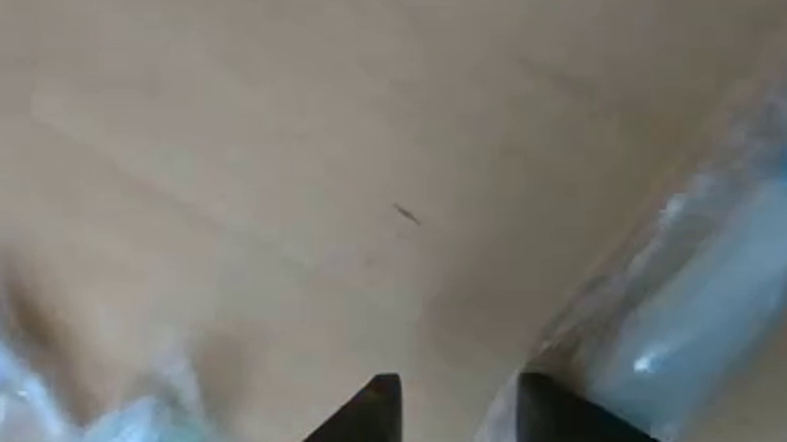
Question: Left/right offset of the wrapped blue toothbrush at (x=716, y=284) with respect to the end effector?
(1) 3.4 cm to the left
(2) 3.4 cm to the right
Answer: (2) 3.4 cm to the right

